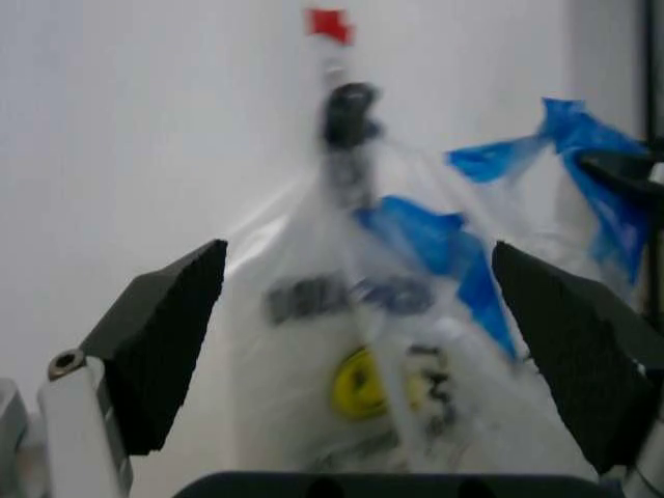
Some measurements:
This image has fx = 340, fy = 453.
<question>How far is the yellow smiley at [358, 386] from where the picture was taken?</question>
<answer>The yellow smiley at [358, 386] sits about 39.0 cm away.</answer>
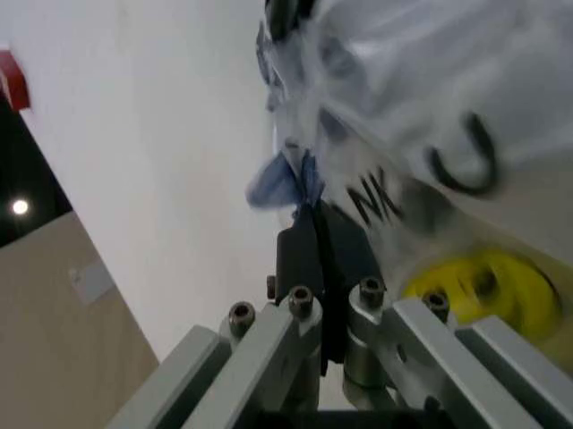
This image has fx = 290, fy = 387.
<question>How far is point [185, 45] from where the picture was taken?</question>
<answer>Point [185, 45] sits about 35.8 cm away.</answer>
